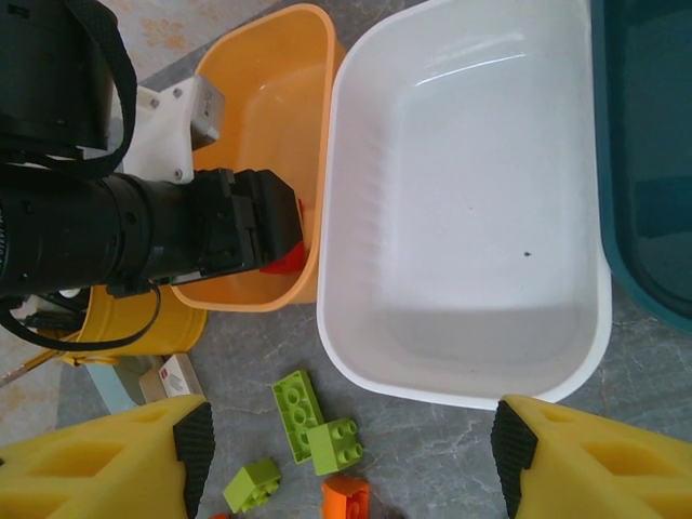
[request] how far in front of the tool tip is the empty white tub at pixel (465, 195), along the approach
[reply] Around 8.6in
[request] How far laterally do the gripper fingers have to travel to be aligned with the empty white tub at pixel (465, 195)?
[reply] 3.2in right
